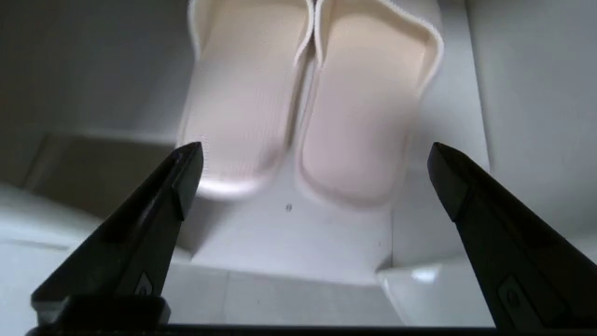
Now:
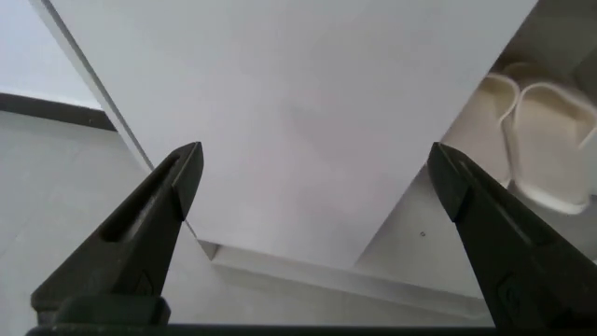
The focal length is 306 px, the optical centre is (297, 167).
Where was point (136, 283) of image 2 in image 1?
on the gripper
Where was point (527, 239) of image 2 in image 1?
on the gripper
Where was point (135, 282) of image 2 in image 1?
on the gripper
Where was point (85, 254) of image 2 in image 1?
on the gripper
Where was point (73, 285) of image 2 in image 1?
on the gripper
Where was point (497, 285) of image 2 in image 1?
on the gripper
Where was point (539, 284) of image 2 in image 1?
on the gripper
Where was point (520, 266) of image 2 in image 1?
on the gripper
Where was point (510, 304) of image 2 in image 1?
on the gripper
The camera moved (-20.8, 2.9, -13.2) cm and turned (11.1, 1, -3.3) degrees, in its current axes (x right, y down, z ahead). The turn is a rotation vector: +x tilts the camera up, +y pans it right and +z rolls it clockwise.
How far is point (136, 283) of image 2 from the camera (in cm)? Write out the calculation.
Same point in image 1: it moves with the camera, so can't triangulate
Depth ≈ 7.3 cm
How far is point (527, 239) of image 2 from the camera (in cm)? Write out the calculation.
Same point in image 1: it moves with the camera, so can't triangulate
Depth ≈ 7.5 cm
